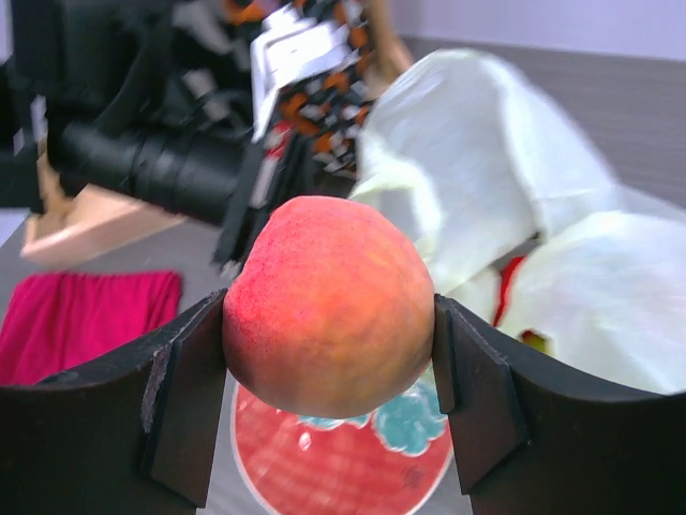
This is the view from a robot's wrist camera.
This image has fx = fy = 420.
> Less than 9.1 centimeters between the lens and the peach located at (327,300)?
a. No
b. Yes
a
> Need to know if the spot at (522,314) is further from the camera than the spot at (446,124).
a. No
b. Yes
a
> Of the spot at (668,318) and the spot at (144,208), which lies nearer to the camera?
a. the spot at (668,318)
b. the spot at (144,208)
a
